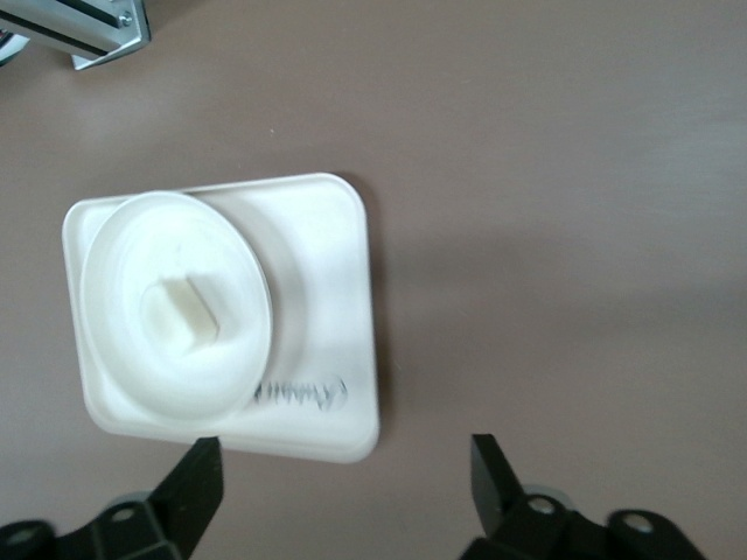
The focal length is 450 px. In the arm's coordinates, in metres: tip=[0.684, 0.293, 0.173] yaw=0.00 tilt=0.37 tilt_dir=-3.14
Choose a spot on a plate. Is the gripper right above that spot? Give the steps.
Plate: at (127, 349)
Spot straight below the gripper: (445, 337)
Offset right in the image ≈ -0.303 m
Offset up in the image ≈ -0.032 m
Image right, in the arm's axes = (cos(yaw), sin(yaw)) = (cos(0.00), sin(0.00)) = (1.000, 0.000)
Image up, in the arm's axes = (-sin(yaw), cos(yaw)) = (0.000, 1.000)
Move = offset right × image right + offset up × image up = -0.303 × (1.000, 0.000) + (-0.032) × (0.000, 1.000) = (-0.303, -0.032) m
Goal = tip + move = (0.684, 0.293) + (-0.303, -0.032) = (0.381, 0.261) m
Length of the move = √((-0.303)² + (-0.032)²) = 0.305 m
Lined up (within 0.02 m)? 0.305 ≥ 0.02, so no
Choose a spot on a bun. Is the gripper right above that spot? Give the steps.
Bun: at (180, 312)
Spot straight below the gripper: (445, 337)
Offset right in the image ≈ -0.208 m
Offset up in the image ≈ 0.014 m
Image right, in the arm's axes = (cos(yaw), sin(yaw)) = (cos(0.00), sin(0.00)) = (1.000, 0.000)
Image up, in the arm's axes = (-sin(yaw), cos(yaw)) = (0.000, 1.000)
Move = offset right × image right + offset up × image up = -0.208 × (1.000, 0.000) + 0.014 × (0.000, 1.000) = (-0.208, 0.014) m
Goal = tip + move = (0.684, 0.293) + (-0.208, 0.014) = (0.476, 0.307) m
Length of the move = √((-0.208)² + 0.014²) = 0.208 m
Lined up (within 0.02 m)? 0.208 ≥ 0.02, so no
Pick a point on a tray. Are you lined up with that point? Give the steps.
Tray: at (332, 270)
Spot straight below the gripper: (445, 337)
Offset right in the image ≈ -0.086 m
Offset up in the image ≈ 0.047 m
Image right, in the arm's axes = (cos(yaw), sin(yaw)) = (cos(0.00), sin(0.00)) = (1.000, 0.000)
Image up, in the arm's axes = (-sin(yaw), cos(yaw)) = (0.000, 1.000)
Move = offset right × image right + offset up × image up = -0.086 × (1.000, 0.000) + 0.047 × (0.000, 1.000) = (-0.086, 0.047) m
Goal = tip + move = (0.684, 0.293) + (-0.086, 0.047) = (0.598, 0.340) m
Length of the move = √((-0.086)² + 0.047²) = 0.098 m
Lined up (within 0.02 m)? 0.098 ≥ 0.02, so no
